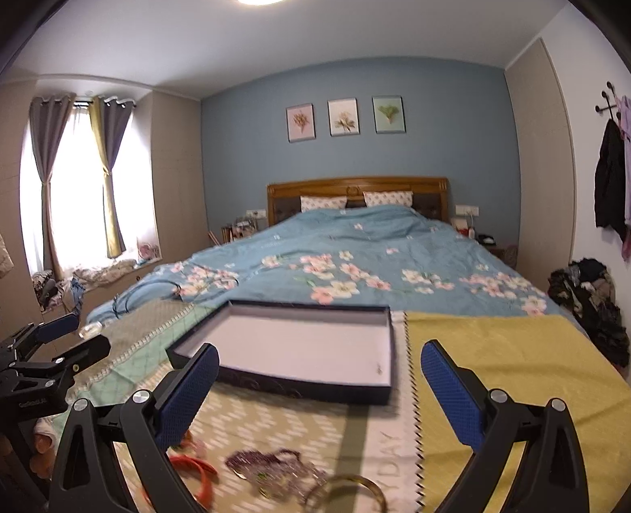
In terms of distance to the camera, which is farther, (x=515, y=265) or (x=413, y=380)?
(x=515, y=265)

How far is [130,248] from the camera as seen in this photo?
2.215m

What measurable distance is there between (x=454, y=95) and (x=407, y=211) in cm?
143.3

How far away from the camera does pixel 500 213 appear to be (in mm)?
1996

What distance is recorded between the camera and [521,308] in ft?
1.685

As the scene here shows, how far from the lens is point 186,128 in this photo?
2473mm

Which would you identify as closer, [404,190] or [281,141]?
[404,190]

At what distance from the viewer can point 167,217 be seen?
7.743 feet

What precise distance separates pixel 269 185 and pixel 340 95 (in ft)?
4.103

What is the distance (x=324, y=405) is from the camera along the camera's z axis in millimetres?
234

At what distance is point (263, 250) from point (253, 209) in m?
1.666

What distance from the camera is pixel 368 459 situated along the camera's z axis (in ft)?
0.520

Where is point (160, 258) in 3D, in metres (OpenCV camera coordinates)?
(-1.646, -0.004, 2.287)

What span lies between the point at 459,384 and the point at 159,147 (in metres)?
2.975

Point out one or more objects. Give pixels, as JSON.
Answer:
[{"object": "orange bracelet", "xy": [201, 469]}, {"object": "gold bangle", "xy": [345, 498]}, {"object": "purple bead string", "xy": [268, 461]}]

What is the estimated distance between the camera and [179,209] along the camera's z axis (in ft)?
8.287

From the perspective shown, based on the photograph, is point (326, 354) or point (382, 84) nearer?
point (326, 354)

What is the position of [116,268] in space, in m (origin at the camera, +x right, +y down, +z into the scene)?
(-1.831, 0.064, 1.747)
